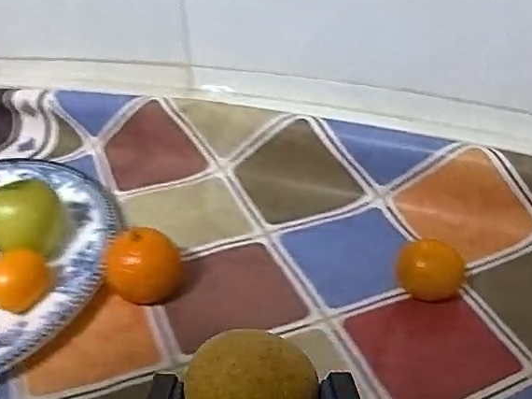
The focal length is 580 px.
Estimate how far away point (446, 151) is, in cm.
32.5
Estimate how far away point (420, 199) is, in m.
0.341
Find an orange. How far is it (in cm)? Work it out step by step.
Location: (141, 263)
Edge pixels: (105, 265), (182, 265)
Size in pixels = 182 - 105 = 77 px
True size: about 4.0 cm
Depth = focal length * true size / size in pixels = 580 * 4.0 / 77 = 30.1 cm
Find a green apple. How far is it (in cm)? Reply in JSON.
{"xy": [21, 213], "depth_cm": 30.6}
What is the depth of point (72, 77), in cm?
44.3
